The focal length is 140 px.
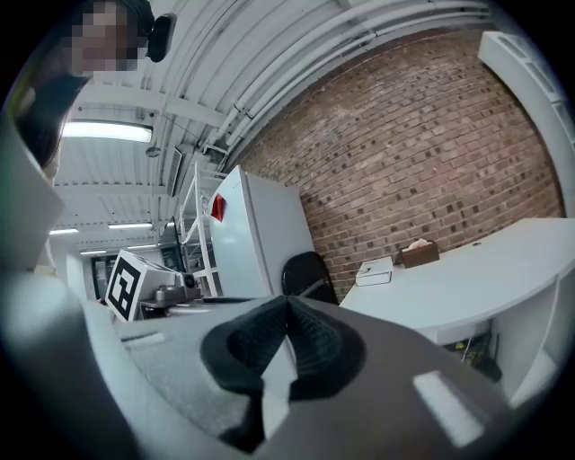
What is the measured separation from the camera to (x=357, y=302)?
1.641 feet

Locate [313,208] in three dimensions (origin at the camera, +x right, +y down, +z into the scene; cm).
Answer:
(21.6, -17.0, 112.5)

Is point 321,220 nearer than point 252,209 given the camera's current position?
No

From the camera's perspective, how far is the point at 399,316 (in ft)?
1.006

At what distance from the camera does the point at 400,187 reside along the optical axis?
2.323ft

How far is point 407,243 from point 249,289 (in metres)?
0.990

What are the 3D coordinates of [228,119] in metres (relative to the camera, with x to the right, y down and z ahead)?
(-0.666, -1.251, 1.224)

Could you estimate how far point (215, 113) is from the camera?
1.324 metres

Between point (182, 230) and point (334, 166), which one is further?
point (182, 230)

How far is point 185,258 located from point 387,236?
222.7cm

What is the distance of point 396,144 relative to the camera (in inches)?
26.95

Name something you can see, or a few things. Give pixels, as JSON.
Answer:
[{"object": "desk", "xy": [468, 279]}]

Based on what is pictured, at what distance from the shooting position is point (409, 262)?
595mm

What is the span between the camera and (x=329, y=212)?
1.036 meters

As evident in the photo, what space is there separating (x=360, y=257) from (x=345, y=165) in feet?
2.265

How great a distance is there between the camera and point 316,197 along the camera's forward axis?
109.9cm

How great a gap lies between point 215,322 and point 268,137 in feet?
5.986

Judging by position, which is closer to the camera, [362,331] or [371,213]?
[362,331]
